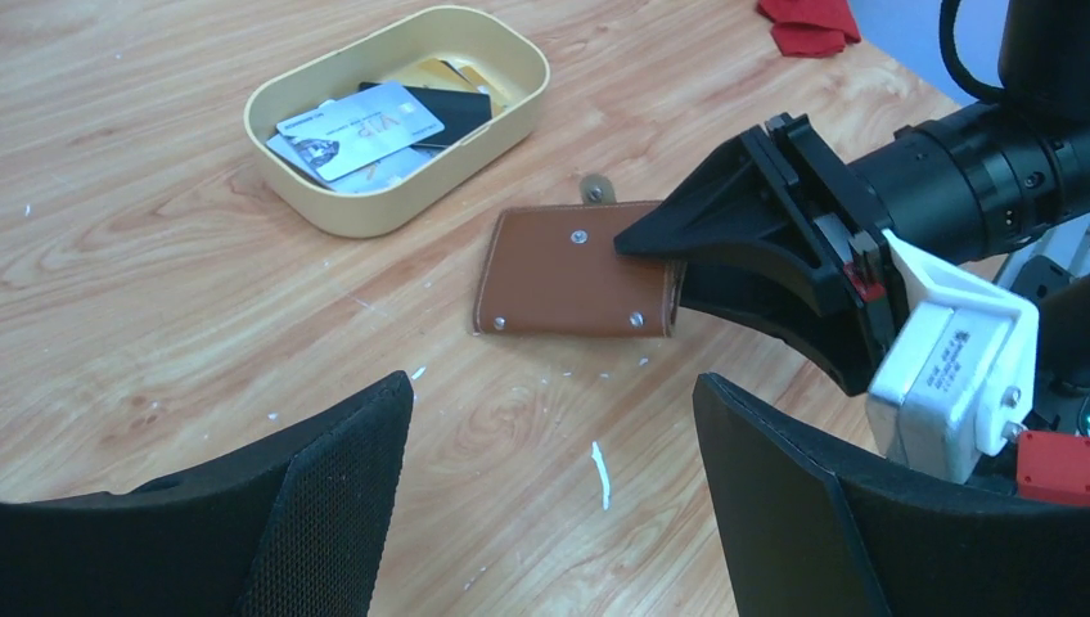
How far from the camera would you say the tan oval dish at (451, 32) is?
(1) 17.6cm
(2) 38.8cm
2

The tan oval dish at (451, 32) — how long is it?
(1) 9.1cm
(2) 19.5cm
(3) 4.3cm
(4) 41.6cm
2

Could you estimate how far the black card at (459, 108) is from the camera?
(1) 67.1cm
(2) 20.1cm
(3) 11.0cm
(4) 36.8cm
4

